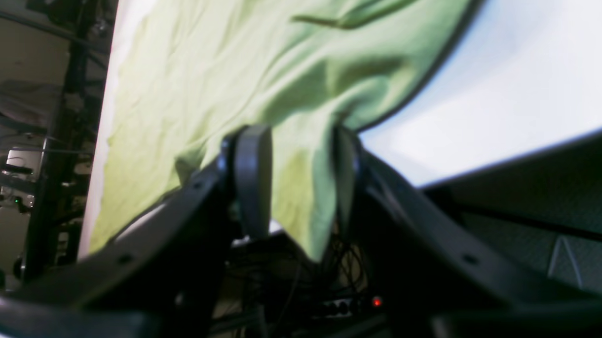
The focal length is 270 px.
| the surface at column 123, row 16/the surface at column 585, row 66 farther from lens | The surface at column 123, row 16 |
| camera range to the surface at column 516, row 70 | 9.4 centimetres |
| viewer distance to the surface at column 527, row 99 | 9.0 centimetres |
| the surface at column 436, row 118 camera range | 11.0 centimetres |
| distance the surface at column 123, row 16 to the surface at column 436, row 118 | 82.8 centimetres |
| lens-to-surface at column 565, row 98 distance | 8.4 centimetres |
